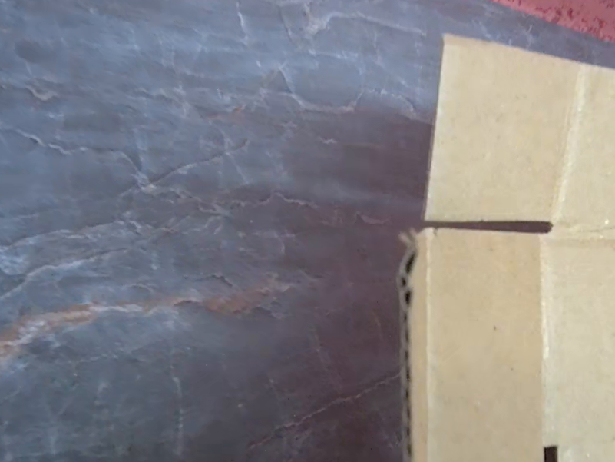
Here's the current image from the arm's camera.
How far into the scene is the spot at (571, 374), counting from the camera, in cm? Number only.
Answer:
11.5
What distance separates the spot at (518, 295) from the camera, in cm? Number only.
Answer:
11.1
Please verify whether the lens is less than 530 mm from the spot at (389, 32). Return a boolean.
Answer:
true
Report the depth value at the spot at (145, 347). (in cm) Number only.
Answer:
17.5
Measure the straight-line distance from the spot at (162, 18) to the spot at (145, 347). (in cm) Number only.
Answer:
15.6
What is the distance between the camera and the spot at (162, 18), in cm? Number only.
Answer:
26.4
